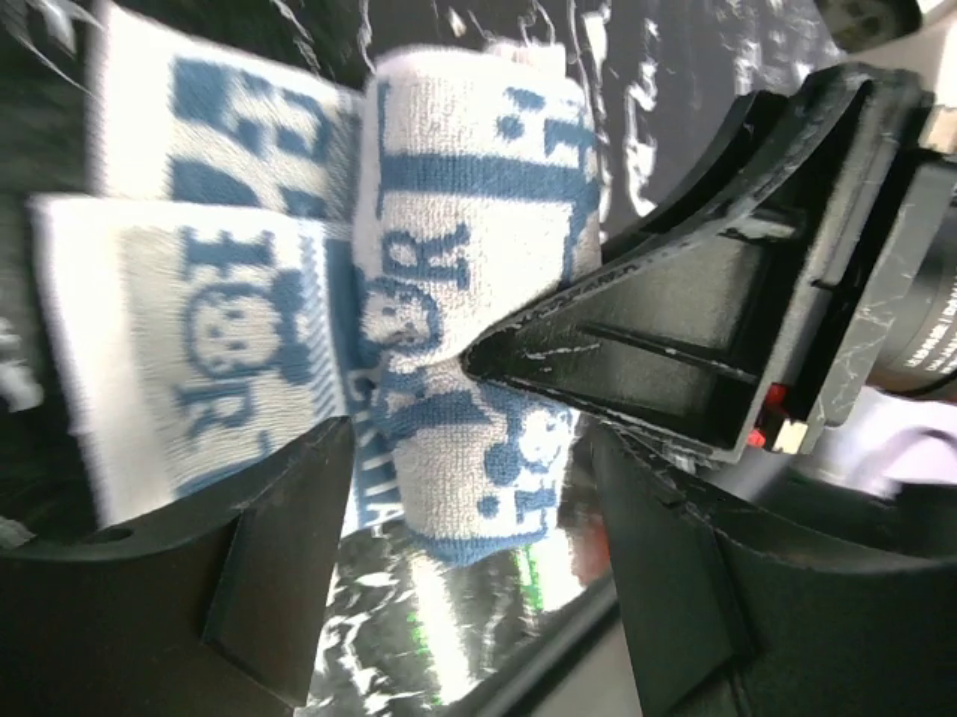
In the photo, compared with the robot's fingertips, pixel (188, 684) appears lower.
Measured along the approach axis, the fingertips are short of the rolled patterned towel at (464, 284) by 3 cm.
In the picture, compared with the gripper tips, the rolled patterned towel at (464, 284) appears higher.
